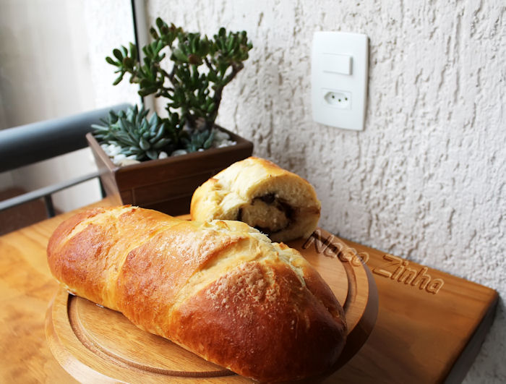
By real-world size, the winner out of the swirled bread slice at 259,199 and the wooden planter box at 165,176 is the wooden planter box.
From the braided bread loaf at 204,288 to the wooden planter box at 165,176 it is 26.2 centimetres.
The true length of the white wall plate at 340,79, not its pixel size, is 11.0 centimetres.
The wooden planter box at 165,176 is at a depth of 87.5 centimetres.
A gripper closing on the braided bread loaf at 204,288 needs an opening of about 11.9 centimetres.
